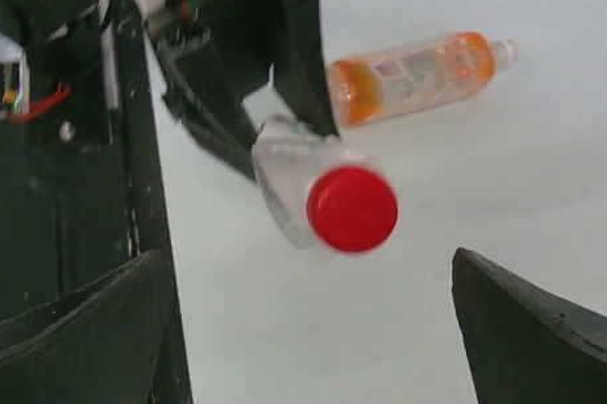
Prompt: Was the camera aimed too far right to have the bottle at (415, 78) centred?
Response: no

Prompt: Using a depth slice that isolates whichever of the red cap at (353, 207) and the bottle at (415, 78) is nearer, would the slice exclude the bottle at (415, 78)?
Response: yes

